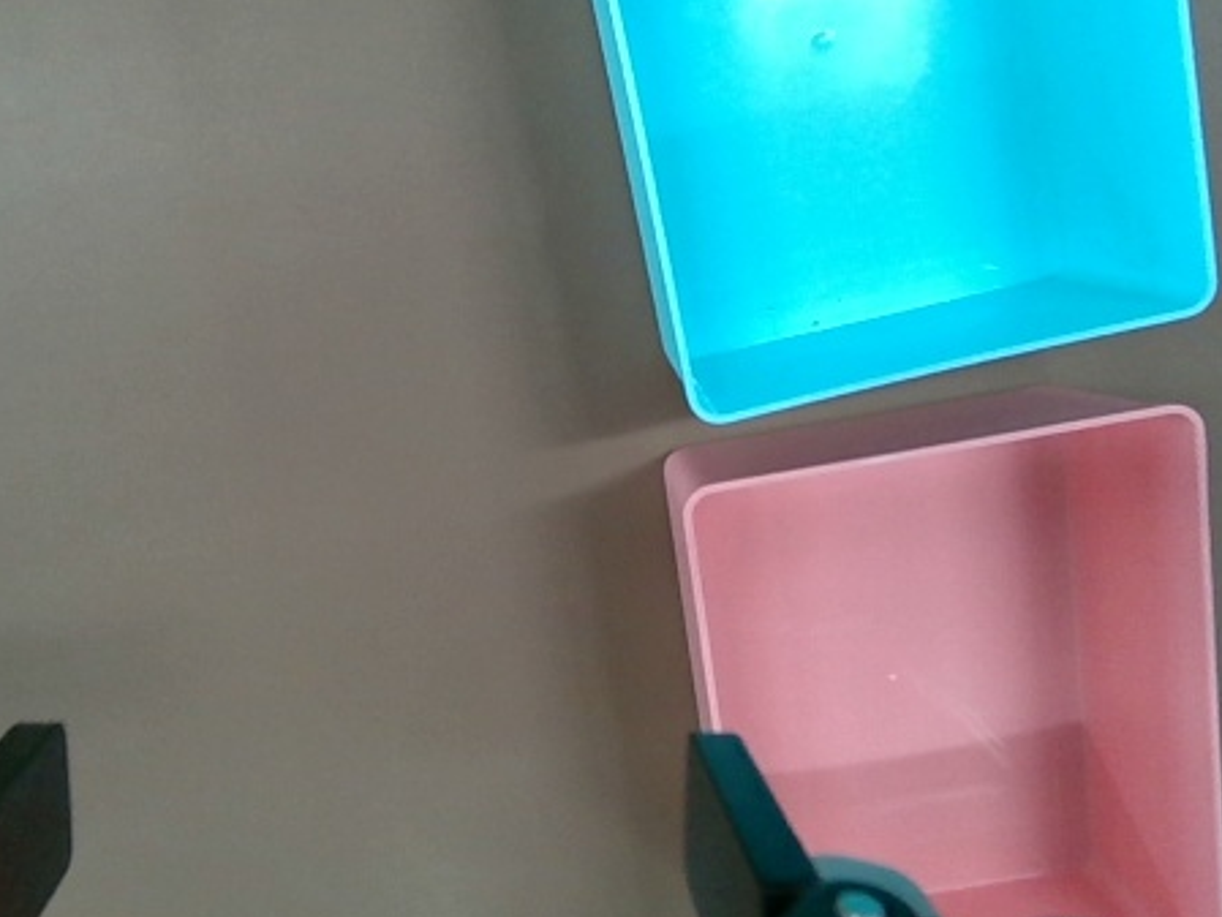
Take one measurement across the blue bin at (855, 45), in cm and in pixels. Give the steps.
Real span ≈ 24.4 cm
Edges: (610, 71), (1187, 11)
Span in the image = sqrt((1187 - 610)^2 + (71 - 11)^2) = 580 px
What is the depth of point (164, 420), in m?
0.57
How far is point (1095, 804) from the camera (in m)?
0.61
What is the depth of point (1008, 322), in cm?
50.5
